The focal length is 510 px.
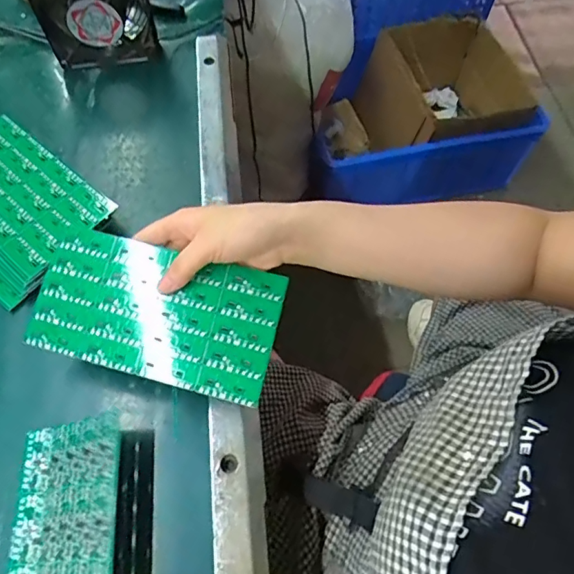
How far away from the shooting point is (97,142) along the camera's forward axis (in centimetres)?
53.4

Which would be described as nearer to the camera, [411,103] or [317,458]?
[317,458]

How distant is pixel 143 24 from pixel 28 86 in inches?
6.15

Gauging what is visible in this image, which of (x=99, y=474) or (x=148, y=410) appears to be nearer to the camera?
(x=99, y=474)

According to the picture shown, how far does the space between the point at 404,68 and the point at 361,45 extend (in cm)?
20.9

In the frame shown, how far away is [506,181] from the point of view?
53.87 inches

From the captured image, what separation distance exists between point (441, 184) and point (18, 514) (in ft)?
3.88

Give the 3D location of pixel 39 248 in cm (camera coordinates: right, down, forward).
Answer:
(-22.8, -3.6, 45.1)

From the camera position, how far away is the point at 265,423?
1.833ft

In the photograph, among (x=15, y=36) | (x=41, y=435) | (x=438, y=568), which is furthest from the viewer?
(x=15, y=36)

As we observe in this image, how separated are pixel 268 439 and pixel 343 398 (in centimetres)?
12.1

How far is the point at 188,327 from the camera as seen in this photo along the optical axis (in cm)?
39.0

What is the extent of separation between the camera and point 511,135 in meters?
1.18

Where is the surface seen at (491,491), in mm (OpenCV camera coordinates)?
(101, 102, 269)

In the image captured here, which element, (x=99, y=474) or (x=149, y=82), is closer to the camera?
(x=99, y=474)

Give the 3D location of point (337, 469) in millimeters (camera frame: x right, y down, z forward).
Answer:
(50, 185, 536)

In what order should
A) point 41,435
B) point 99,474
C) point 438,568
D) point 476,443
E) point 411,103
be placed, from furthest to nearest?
1. point 411,103
2. point 41,435
3. point 99,474
4. point 476,443
5. point 438,568

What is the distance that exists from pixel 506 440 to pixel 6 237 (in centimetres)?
43.6

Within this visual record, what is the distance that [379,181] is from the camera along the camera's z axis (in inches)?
47.89

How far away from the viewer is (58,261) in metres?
0.40

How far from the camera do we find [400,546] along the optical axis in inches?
10.52

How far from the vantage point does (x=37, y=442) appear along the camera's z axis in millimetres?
408

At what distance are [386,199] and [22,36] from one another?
0.92 meters
